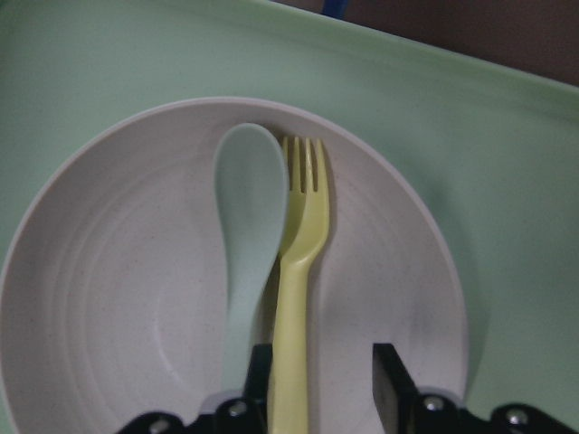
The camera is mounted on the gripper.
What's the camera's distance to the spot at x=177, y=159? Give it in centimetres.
19.5 centimetres
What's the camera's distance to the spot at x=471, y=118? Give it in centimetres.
19.5 centimetres
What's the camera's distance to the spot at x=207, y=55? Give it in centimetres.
20.8 centimetres
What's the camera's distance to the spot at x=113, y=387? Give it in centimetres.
19.8 centimetres
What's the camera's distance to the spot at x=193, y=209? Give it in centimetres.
19.9 centimetres
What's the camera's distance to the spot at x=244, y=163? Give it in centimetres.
18.4 centimetres
